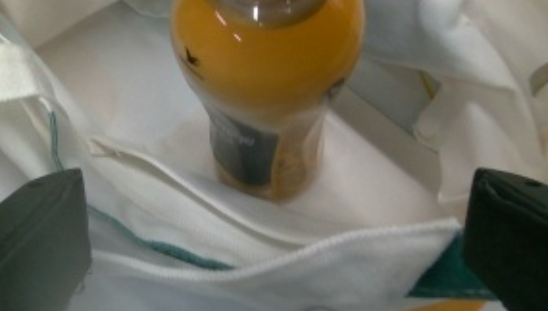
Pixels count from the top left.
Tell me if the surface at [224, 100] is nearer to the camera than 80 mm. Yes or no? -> no
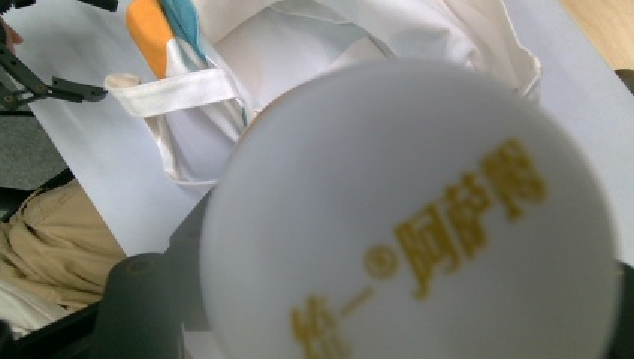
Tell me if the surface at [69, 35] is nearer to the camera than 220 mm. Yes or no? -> no
